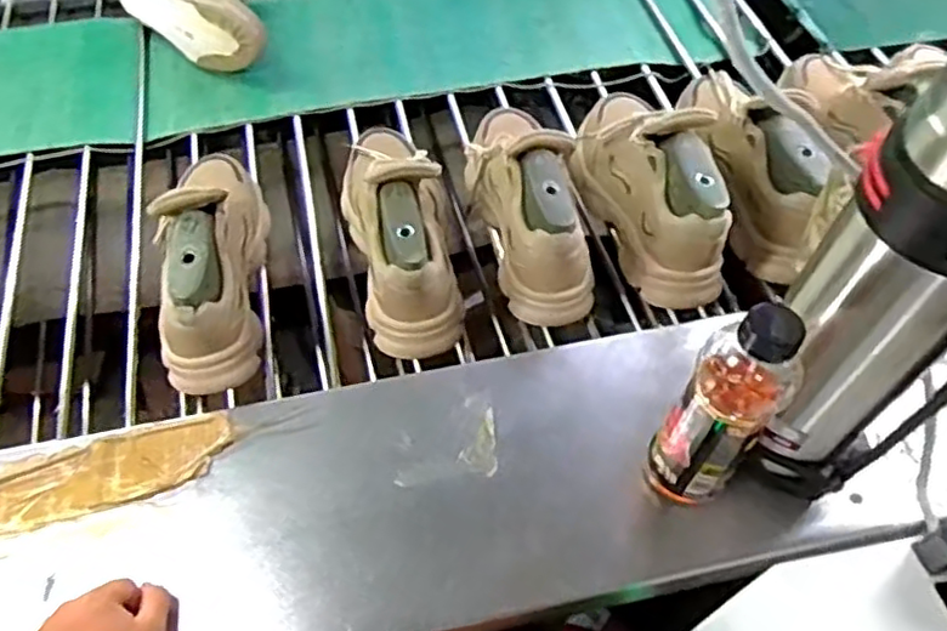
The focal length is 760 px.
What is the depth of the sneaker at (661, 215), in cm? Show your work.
Edge pixels: (651, 107), (651, 306)
Actual size parallel to the image plane ≈ 22.2 cm
Size in pixels = 306 − 107 = 199 px
Depth = focal length × actual size ÷ size in pixels = 760 × 22.2 ÷ 199 = 84.8 cm
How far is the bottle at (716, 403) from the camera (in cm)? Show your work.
Edge pixels: (786, 305), (672, 501)
Actual size parallel to the image plane ≈ 18.1 cm
Size in pixels = √((786 − 672)² + (501 − 305)²) = 227 px
Depth = focal length × actual size ÷ size in pixels = 760 × 18.1 ÷ 227 = 60.6 cm
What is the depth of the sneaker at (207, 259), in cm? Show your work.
Edge pixels: (204, 156), (226, 391)
Actual size parallel to the image plane ≈ 24.3 cm
Size in pixels = √((226 − 204)² + (391 − 156)²) = 236 px
Depth = focal length × actual size ÷ size in pixels = 760 × 24.3 ÷ 236 = 78.3 cm
